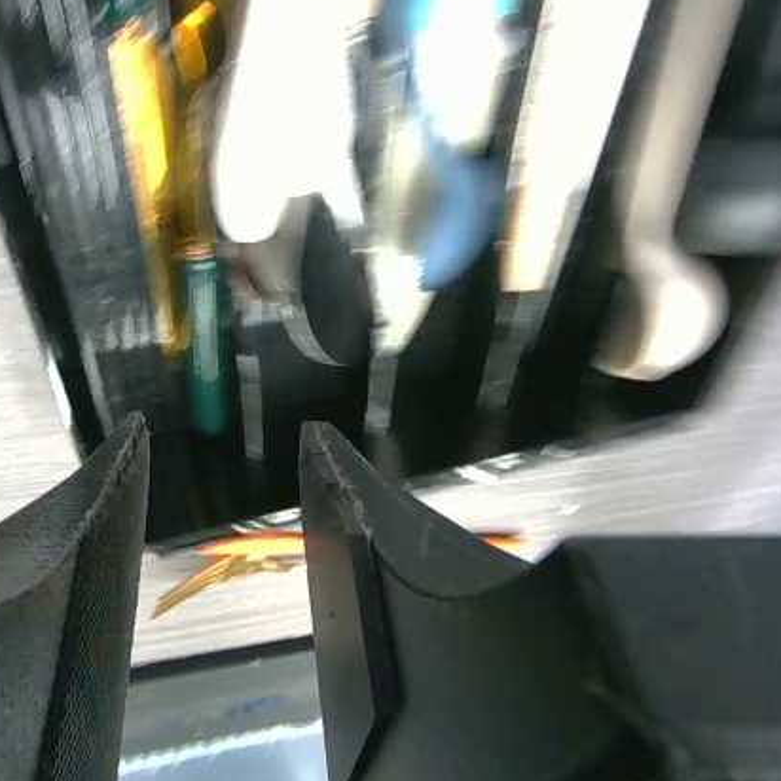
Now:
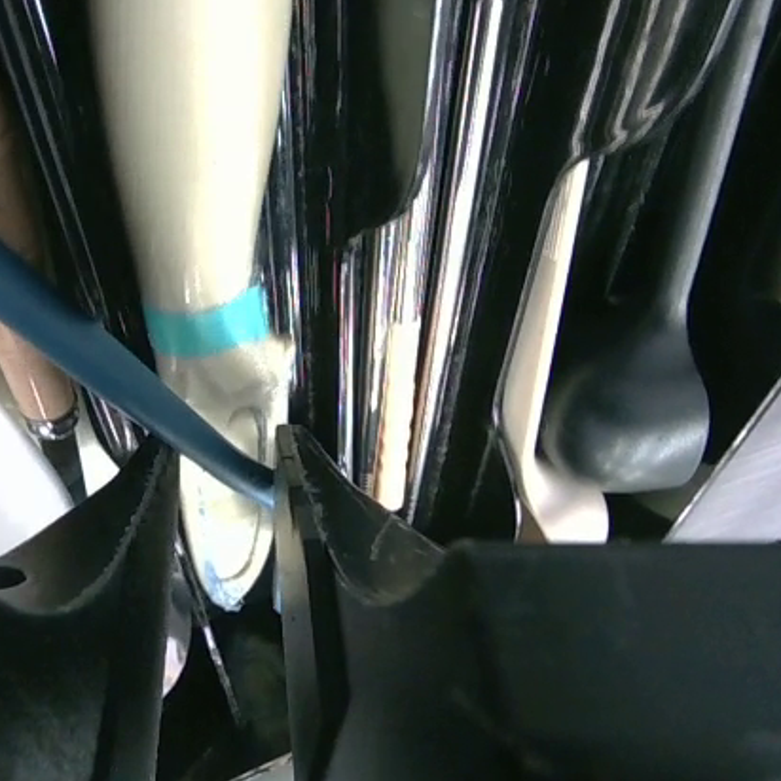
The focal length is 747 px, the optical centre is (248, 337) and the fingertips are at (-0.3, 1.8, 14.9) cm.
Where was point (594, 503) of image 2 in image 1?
[705, 269]
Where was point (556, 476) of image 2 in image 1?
[675, 248]
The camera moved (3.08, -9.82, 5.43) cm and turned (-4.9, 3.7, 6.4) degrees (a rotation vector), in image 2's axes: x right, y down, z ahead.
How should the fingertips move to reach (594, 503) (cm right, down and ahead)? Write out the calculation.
In image 1: (705, 269)
Lens distortion: small
Corrected for the turn = (705, 269) rotated by (4.9, -3.7, -6.4) degrees = (633, 161)
Shift in y = 161 − 503 = -342 px
Pixels from centre = 161 − 337 = -176 px
Depth = (focal length × move down − pixels from centre × move ahead) / shift = (747 × (-9.82) − (-176) × 5.43) / (-342) = (-7335.54 − (-955.68)) / (-342) = -6379.86 / (-342) = 18.7 cm
Right of the camera = (x − centre x) × depth / focal length = (594 − 248) × 18.7 / 747 = 8.7 cm
Down from the camera = (y − centre y) × depth / focal length = (503 − 337) × 18.7 / 747 = 4.2 cm
From the fingertips = (right, down, depth) − fingertips = (8.7, 4.2, 18.7) − (-0.3, 1.8, 14.9) = (9.0, 2.4, 3.8) cm
Between the fingers? no
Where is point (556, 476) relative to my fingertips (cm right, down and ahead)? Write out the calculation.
In image 1: (675, 248)
Lens distortion: small
Corrected for the turn = (675, 248) rotated by (4.9, -3.7, -6.4) degrees = (604, 143)
Shift in y = 143 − 476 = -333 px
Pixels from centre = 143 − 337 = -194 px
Depth = (focal length × move down − pixels from centre × move ahead) / shift = (747 × (-9.82) − (-194) × 5.43) / (-333) = (-7335.54 − (-1053.42)) / (-333) = -6282.12 / (-333) = 18.9 cm
Right of the camera = (x − centre x) × depth / focal length = (556 − 248) × 18.9 / 747 = 7.8 cm
Down from the camera = (y − centre y) × depth / focal length = (476 − 337) × 18.9 / 747 = 3.5 cm
From the fingertips = (right, down, depth) − fingertips = (7.8, 3.5, 18.9) − (-0.3, 1.8, 14.9) = (8.1, 1.7, 4.0) cm
Between the fingers? no
